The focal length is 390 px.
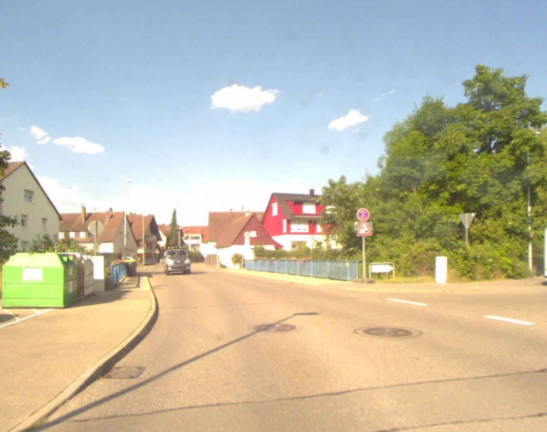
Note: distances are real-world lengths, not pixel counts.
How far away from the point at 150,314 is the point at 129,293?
16.8ft

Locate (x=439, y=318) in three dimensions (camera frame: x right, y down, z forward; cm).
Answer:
(391, 248, 942)

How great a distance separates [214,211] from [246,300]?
203 ft

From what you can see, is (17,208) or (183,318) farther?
(17,208)

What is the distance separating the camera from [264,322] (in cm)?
915

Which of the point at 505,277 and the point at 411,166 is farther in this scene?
the point at 411,166

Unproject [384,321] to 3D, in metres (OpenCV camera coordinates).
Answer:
(2.54, 2.49, 9.10)

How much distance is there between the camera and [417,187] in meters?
27.7

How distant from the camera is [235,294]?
567 inches

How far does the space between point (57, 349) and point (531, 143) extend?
956 inches

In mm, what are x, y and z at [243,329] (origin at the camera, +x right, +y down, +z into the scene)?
(-705, 2522, 8353)

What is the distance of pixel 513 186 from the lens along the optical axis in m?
23.3

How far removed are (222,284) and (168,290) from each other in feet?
9.58

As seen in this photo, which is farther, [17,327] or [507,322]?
[507,322]

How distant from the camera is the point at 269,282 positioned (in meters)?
21.9

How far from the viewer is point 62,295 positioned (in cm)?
948

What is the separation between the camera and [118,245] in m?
63.3

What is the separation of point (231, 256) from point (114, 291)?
34828 mm

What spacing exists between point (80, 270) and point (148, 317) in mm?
3651

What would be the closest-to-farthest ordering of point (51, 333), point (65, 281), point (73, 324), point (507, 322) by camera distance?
point (51, 333), point (73, 324), point (507, 322), point (65, 281)

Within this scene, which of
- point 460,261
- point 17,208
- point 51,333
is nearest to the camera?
point 51,333

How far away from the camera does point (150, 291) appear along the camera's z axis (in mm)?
15413

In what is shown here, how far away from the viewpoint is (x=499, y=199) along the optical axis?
23.5 metres
